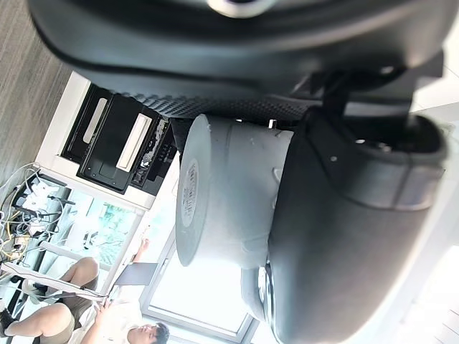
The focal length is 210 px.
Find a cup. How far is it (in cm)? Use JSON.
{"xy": [222, 193], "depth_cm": 6.9}
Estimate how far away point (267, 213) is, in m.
0.072
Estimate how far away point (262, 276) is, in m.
0.079
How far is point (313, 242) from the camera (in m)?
0.055
